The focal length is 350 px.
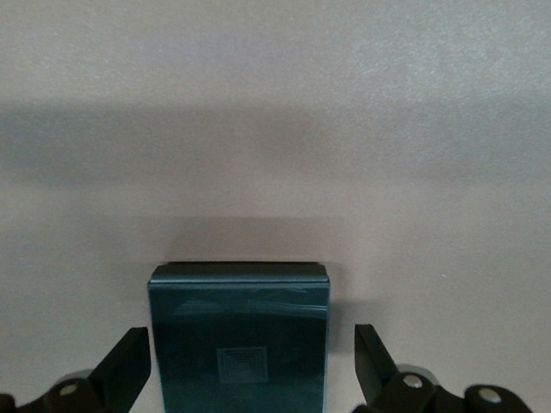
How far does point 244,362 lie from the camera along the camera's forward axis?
138 millimetres

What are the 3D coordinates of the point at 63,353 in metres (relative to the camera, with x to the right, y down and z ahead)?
(-0.099, 0.069, 0.162)

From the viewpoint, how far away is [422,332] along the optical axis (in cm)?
15.8

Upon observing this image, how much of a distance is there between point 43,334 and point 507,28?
227 millimetres

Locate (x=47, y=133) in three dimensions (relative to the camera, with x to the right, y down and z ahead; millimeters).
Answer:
(-88, -28, 133)

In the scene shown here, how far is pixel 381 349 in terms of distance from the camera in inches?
4.93

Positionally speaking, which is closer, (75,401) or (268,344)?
(75,401)

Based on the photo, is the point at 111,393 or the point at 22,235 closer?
the point at 111,393

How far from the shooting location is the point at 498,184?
138 millimetres

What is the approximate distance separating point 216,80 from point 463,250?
0.397 feet

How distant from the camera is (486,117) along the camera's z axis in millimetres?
131

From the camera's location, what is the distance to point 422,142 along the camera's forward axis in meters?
0.134

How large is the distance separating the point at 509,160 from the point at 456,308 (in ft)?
0.220

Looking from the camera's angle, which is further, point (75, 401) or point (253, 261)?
point (253, 261)

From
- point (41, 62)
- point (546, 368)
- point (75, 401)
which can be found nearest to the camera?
point (75, 401)

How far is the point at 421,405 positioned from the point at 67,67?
0.159 metres

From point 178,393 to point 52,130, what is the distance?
116 mm

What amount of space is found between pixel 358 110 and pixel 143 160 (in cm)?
8.5

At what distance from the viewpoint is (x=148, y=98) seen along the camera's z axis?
0.129m

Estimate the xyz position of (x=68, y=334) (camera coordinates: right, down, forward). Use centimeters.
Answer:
(-9.5, 5.9, 15.9)

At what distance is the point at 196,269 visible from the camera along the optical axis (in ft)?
0.458

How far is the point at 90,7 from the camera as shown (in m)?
0.121

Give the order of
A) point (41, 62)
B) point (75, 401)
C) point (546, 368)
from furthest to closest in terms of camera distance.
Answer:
point (546, 368), point (41, 62), point (75, 401)
